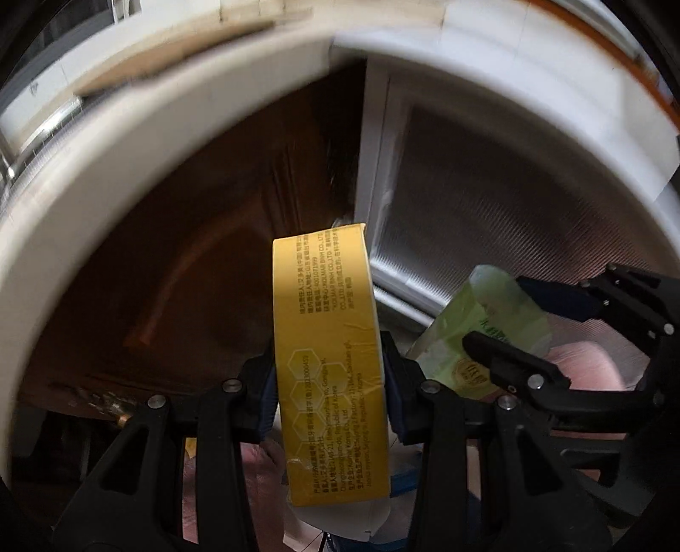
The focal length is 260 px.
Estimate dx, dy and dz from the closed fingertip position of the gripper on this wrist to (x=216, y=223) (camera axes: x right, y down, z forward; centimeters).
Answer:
(-9.4, -7.0, 6.4)

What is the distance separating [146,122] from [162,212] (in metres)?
0.064

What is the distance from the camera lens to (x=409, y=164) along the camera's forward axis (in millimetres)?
241

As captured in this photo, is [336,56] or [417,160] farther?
[417,160]

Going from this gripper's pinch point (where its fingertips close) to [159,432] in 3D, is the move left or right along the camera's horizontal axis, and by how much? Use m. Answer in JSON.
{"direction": "left", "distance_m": 0.050}

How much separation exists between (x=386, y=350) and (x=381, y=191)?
22.8 cm

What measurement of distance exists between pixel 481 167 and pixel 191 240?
0.807 feet

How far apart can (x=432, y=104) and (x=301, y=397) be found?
0.702ft

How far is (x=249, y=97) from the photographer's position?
132 millimetres

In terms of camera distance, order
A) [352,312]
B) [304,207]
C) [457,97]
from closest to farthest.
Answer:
[352,312] < [457,97] < [304,207]

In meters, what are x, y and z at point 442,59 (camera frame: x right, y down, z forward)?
(0.074, -0.141, 0.123)

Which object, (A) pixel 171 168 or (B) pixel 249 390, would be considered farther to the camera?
(A) pixel 171 168

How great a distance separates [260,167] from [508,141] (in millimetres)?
201

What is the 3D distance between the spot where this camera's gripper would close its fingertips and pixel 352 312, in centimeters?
3.3

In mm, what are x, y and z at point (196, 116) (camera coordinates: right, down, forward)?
(-74, -81, 109)

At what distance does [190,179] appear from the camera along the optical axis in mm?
143

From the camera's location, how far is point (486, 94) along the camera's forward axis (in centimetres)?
12.4

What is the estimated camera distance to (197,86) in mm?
99

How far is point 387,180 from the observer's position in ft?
0.905

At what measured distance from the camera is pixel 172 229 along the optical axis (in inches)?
6.01

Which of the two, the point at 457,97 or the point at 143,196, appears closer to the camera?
the point at 143,196

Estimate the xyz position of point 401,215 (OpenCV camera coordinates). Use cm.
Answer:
(8.6, -6.4, 31.3)

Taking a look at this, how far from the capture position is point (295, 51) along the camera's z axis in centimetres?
13.4

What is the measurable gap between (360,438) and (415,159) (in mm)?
237

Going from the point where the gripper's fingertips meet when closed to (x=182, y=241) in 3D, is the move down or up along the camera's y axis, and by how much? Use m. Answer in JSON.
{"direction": "up", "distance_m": 0.053}

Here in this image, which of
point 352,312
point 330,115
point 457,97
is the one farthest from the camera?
point 330,115

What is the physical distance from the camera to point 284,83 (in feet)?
0.484
